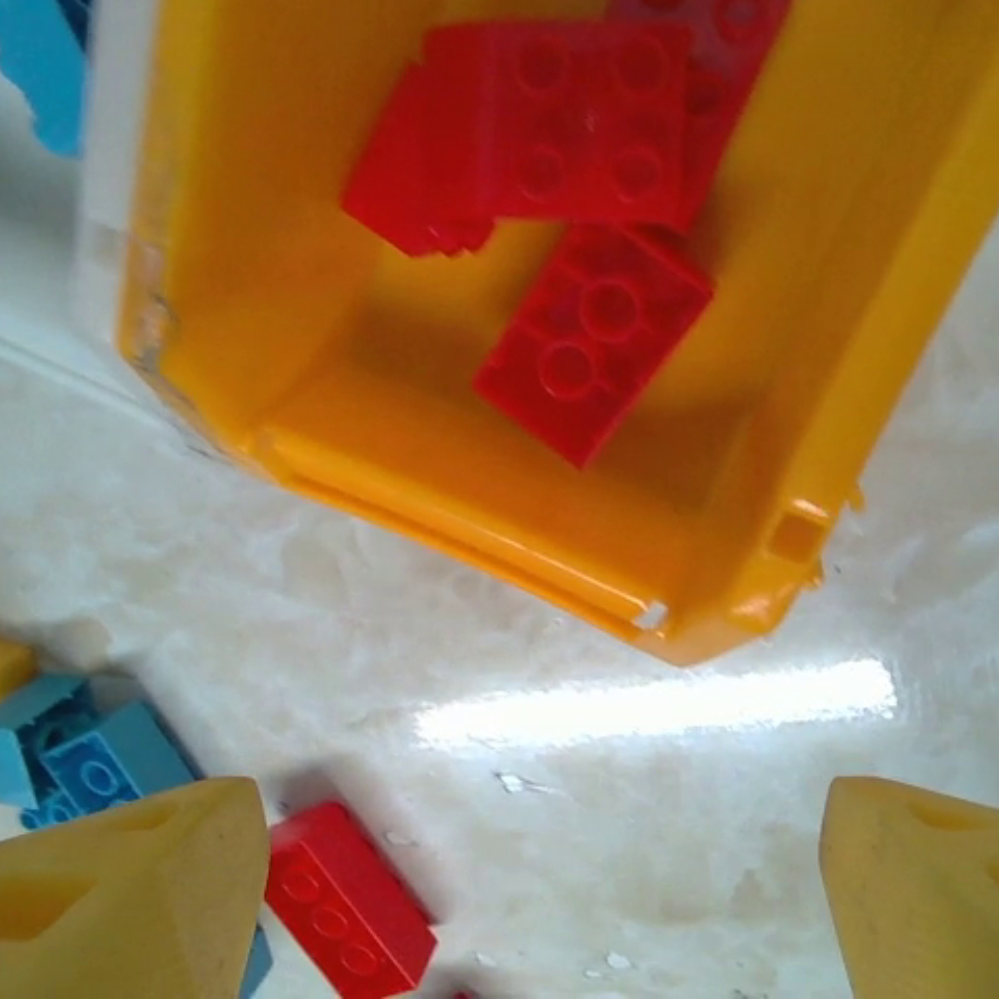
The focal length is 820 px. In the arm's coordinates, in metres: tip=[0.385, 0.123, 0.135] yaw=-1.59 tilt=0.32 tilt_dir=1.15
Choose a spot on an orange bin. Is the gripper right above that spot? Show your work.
Orange bin: at (873, 375)
Where the gripper would land: (682, 498)
Offset right in the image ≈ 0.034 m
Offset up in the image ≈ 0.044 m
Image right, in the arm's axes = (cos(yaw), sin(yaw)) = (cos(-1.59), sin(-1.59)) = (-0.019, -1.000)
Image up, in the arm's axes = (-sin(yaw), cos(yaw)) = (1.000, -0.019)
Move = offset right × image right + offset up × image up = 0.034 × (-0.019, -1.000) + 0.044 × (1.000, -0.019) = (0.043, -0.035) m
Goal = tip + move = (0.385, 0.123) + (0.043, -0.035) = (0.428, 0.088) m
Length of the move = √(0.043² + (-0.035)²) = 0.055 m
Lined up (within 0.02 m)? 0.055 ≥ 0.02, so no
